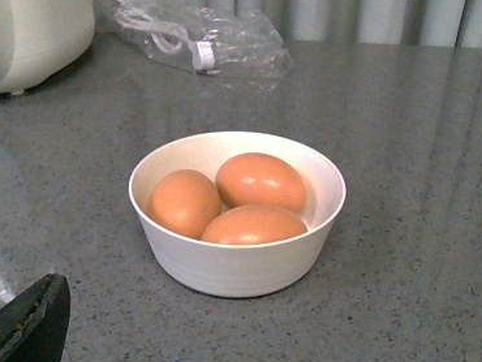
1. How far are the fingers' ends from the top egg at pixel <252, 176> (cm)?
20.7 cm.
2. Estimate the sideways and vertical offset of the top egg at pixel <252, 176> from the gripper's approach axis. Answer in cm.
Right: 0.5 cm, down: 8.4 cm.
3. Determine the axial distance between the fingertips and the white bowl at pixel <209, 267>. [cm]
12.0 cm.
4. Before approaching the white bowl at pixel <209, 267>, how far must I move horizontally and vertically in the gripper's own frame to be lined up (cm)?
Left: 1.8 cm, down: 9.5 cm.
